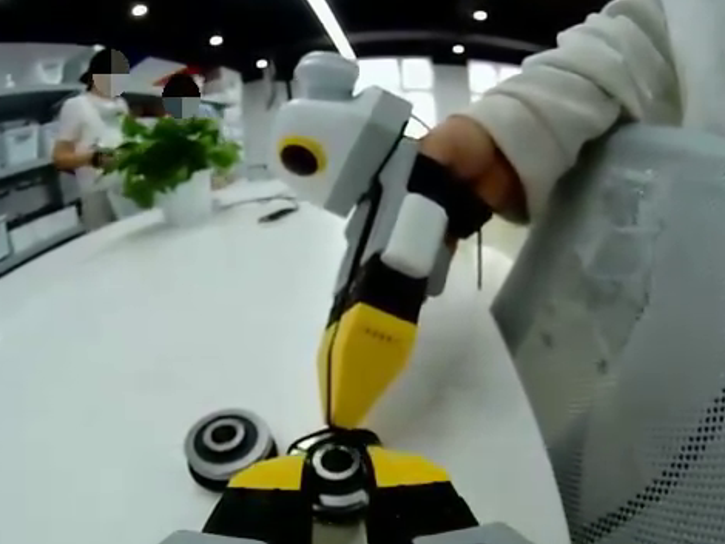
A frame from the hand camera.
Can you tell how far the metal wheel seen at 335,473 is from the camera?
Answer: 114 millimeters.
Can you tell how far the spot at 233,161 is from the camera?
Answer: 741 millimeters.
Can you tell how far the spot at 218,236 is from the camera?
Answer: 562 millimeters.
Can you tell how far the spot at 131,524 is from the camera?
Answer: 86 millimeters.
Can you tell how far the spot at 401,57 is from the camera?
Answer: 4388 millimeters.
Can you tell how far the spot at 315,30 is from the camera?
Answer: 3713 millimeters.
